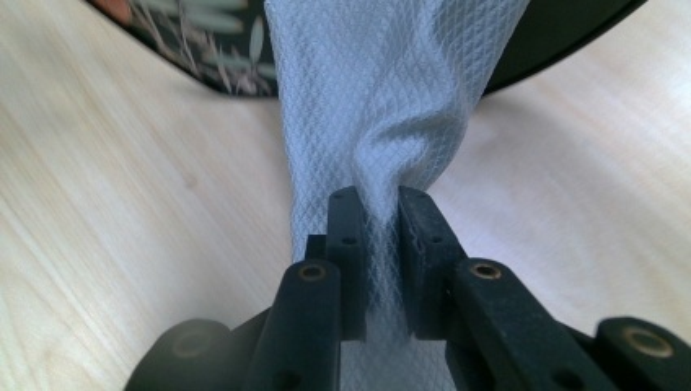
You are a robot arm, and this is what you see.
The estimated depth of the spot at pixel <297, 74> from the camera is 4in.
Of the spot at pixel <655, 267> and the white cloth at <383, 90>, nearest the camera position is the white cloth at <383, 90>.
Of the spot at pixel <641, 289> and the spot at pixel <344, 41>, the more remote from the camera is the spot at pixel <641, 289>.
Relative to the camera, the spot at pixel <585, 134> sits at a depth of 6in.
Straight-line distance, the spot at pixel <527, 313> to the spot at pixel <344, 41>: 3in.
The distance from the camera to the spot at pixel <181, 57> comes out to 5in.
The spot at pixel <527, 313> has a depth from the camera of 2in.
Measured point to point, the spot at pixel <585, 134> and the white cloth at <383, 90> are 4in apart.
